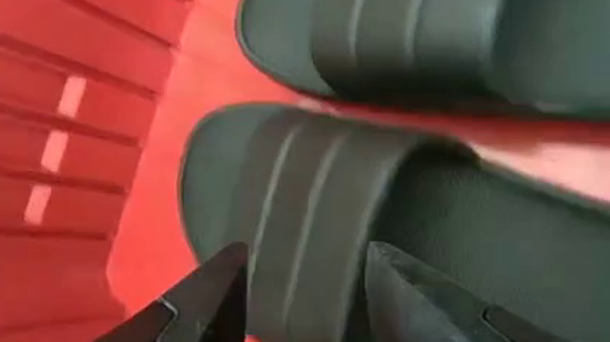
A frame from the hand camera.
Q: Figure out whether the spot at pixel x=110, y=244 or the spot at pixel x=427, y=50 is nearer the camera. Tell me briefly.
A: the spot at pixel x=427, y=50
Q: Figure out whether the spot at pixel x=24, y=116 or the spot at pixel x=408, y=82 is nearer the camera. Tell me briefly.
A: the spot at pixel x=408, y=82
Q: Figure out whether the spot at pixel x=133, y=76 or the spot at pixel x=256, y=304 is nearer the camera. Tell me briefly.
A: the spot at pixel x=256, y=304
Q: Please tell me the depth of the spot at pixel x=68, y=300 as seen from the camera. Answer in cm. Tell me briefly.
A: Close to 25.7 centimeters.
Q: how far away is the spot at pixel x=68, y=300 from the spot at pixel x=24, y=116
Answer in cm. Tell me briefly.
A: 10.6 centimeters or so.
